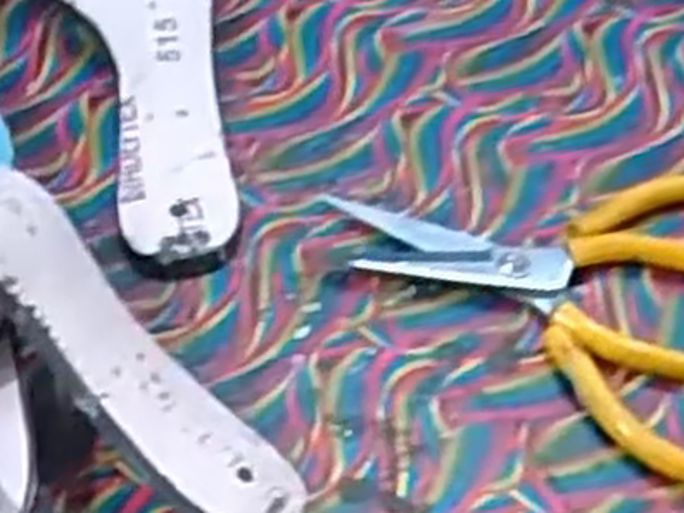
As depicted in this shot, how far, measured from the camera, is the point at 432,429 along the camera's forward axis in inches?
17.25

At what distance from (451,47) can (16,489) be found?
0.28 metres

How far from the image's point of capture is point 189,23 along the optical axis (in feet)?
1.76

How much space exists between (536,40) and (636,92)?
5.1cm

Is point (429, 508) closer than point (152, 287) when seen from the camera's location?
Yes

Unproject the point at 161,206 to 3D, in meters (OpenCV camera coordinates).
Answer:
(-0.069, -0.019, 0.485)

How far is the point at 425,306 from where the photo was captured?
472mm

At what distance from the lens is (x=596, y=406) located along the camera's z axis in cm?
44.3

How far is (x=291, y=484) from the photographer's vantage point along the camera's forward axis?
407 millimetres

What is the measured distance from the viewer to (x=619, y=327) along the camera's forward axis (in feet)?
1.55

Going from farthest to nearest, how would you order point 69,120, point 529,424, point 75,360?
point 69,120 > point 529,424 > point 75,360

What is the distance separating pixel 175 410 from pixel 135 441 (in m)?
0.02

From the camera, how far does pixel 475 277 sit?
1.541ft

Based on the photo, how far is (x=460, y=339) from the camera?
464 mm

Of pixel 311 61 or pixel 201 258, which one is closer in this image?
pixel 201 258

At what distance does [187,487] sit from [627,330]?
0.18m

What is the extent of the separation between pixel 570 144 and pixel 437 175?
0.06 m

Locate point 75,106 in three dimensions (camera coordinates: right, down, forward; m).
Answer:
(-0.111, -0.063, 0.530)

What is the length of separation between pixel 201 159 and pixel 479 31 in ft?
0.48

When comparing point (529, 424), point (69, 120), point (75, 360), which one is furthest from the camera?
point (69, 120)

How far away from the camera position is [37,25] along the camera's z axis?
560 millimetres

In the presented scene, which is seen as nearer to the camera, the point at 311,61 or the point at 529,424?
the point at 529,424

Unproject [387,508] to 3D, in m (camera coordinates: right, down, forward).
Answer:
(0.015, 0.082, 0.418)
